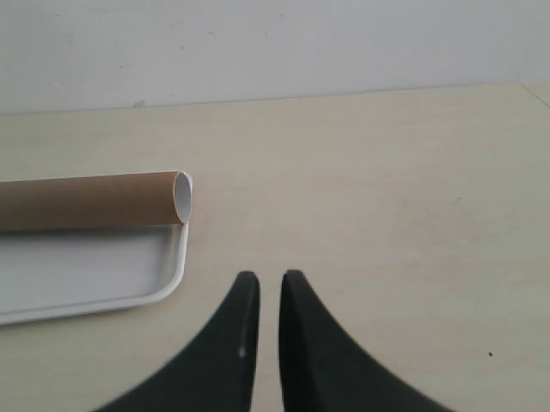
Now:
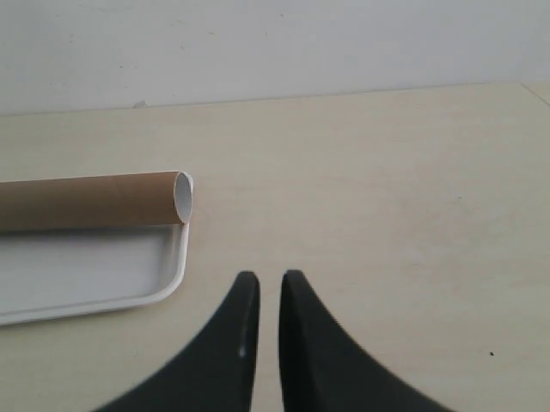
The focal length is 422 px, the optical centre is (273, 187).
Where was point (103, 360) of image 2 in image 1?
[102, 360]
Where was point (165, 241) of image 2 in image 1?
[164, 241]
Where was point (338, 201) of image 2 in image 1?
[337, 201]
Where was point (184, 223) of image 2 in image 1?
[183, 223]
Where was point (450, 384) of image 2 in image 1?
[450, 385]
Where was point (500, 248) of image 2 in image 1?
[499, 249]
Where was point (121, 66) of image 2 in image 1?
[120, 66]
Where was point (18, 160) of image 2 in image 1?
[16, 159]
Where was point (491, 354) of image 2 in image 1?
[490, 354]
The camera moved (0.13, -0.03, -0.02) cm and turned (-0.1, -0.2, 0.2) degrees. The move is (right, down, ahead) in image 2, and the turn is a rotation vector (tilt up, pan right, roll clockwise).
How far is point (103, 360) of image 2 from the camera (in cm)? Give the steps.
Same point in image 1: (102, 360)
Lens distortion: small
Corrected for the turn = (102, 360) rotated by (0.1, 0.2, -0.2) degrees = (104, 359)
Parallax in x = 104 - 103 = 1 px, too small to triangulate
Estimated depth ~ 29.2 cm
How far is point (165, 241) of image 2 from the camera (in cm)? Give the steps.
Same point in image 1: (164, 241)
Lens distortion: small
Corrected for the turn = (164, 241) rotated by (0.1, 0.2, -0.2) degrees = (166, 241)
Parallax in x = 166 - 165 = 1 px, too small to triangulate
Estimated depth ~ 38.8 cm
